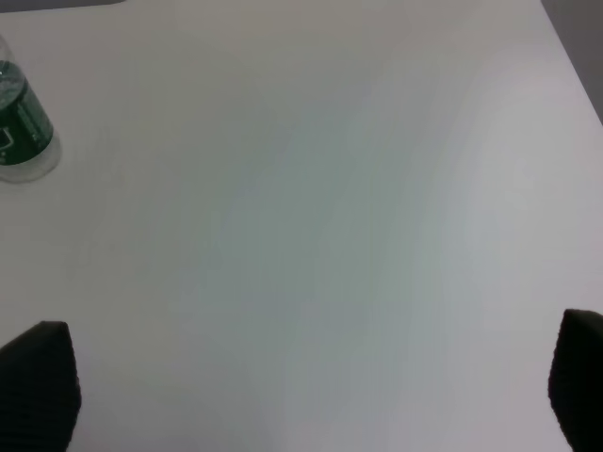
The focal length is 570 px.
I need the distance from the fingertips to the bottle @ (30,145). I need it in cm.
31.4
